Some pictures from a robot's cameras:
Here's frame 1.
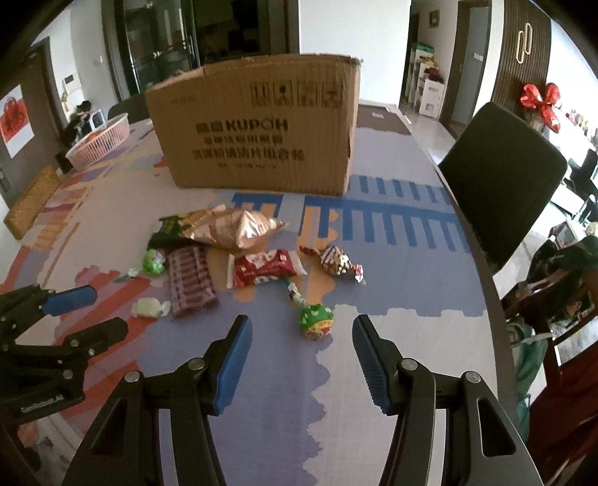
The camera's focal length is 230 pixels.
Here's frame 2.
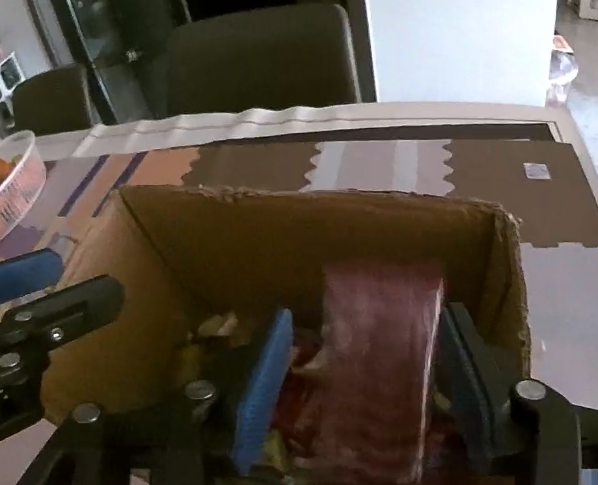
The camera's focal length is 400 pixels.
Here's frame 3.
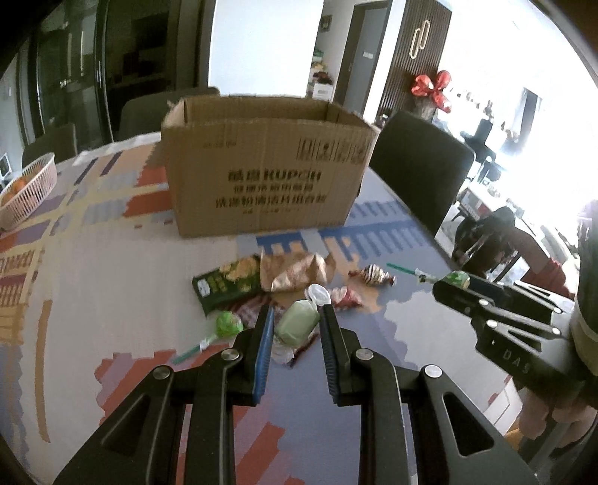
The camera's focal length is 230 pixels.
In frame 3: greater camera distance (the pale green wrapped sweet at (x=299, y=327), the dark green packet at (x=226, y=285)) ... the dark green packet
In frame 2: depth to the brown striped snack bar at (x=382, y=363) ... 11.3 cm
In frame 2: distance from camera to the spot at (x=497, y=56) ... 106.7 cm
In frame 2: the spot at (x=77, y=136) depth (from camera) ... 70.4 cm
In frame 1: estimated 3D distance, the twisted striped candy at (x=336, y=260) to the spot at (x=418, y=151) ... 30.2 cm
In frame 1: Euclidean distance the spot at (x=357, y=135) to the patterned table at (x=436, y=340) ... 36.7 cm
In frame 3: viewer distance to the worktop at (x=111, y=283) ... 21.4 cm
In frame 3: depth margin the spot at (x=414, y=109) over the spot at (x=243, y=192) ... 182.6 cm
